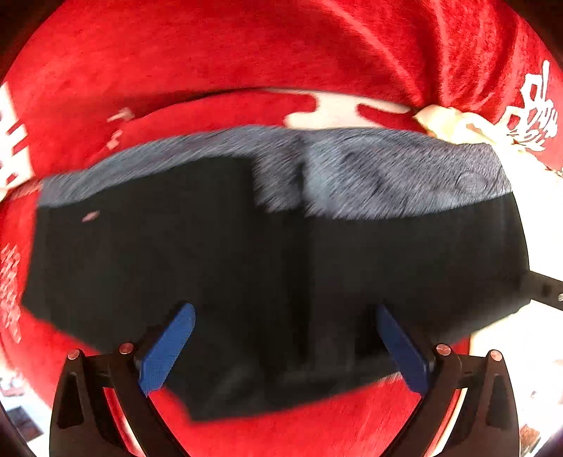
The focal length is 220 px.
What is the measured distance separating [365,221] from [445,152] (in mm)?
96

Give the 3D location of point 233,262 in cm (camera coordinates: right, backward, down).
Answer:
(-2.7, -12.2, 1.4)

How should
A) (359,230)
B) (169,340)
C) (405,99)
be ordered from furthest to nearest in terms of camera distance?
(405,99)
(359,230)
(169,340)

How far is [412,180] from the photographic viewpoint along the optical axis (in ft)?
0.381

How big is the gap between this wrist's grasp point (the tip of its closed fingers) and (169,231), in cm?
8.5

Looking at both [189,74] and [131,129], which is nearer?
[189,74]

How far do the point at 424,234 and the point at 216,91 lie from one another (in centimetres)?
19.6

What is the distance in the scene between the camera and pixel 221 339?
112 mm

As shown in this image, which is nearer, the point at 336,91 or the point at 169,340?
the point at 169,340

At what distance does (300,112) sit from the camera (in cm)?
16.5

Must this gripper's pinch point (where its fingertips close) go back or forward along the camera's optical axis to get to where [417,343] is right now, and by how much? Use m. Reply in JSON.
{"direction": "back", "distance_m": 0.064}

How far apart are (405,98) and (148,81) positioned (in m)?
0.229

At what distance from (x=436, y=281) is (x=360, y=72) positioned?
0.162 meters

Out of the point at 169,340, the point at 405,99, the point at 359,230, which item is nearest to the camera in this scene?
the point at 169,340

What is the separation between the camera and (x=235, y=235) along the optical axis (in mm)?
125

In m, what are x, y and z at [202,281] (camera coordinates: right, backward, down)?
(-0.047, -0.122, 0.025)

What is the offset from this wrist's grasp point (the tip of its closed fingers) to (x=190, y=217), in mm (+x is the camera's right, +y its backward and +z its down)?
(-58, -1, -49)

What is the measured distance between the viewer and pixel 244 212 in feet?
0.419

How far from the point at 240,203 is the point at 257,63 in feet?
0.367

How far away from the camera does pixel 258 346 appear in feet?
0.360

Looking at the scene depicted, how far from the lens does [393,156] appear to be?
121 millimetres

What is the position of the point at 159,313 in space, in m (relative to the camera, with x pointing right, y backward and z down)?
(-0.081, -0.122, 0.050)

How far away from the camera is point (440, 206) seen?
0.376 ft

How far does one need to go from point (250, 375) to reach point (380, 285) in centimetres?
9.0

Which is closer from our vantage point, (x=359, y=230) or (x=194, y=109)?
(x=359, y=230)

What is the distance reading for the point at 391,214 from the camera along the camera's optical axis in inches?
4.54

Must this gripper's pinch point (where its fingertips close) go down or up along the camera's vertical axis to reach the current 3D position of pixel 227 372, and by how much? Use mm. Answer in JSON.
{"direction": "down", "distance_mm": 43}
